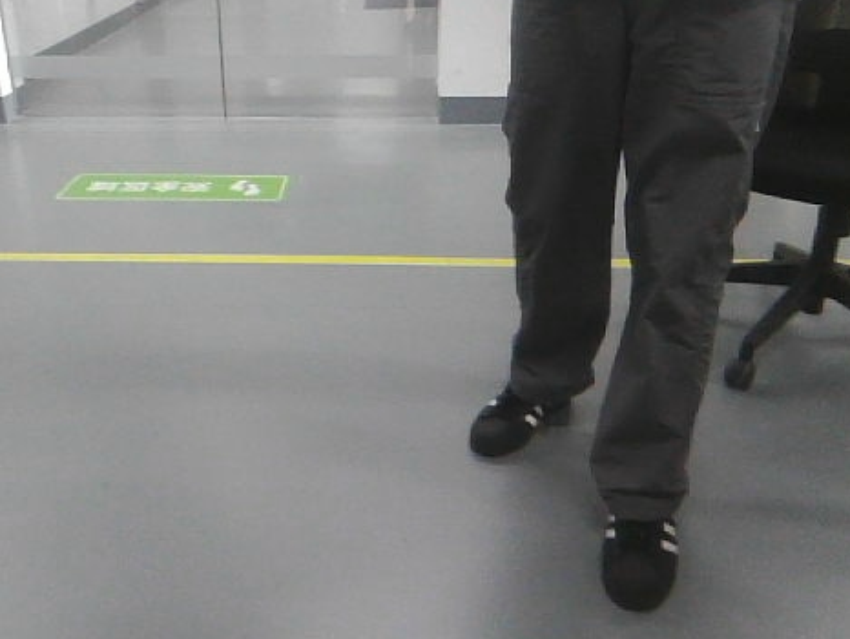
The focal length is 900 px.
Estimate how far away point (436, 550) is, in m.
1.397
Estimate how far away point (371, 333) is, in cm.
212.2
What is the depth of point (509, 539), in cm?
142.8
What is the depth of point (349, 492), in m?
1.544
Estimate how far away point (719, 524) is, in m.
1.437
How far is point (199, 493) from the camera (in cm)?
154.1
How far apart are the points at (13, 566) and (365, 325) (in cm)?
102.1
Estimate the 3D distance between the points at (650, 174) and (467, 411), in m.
0.680
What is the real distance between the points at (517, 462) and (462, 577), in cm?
32.0
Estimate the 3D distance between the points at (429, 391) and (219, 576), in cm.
66.2
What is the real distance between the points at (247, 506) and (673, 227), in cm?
80.7
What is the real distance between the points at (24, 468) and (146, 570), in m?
0.391
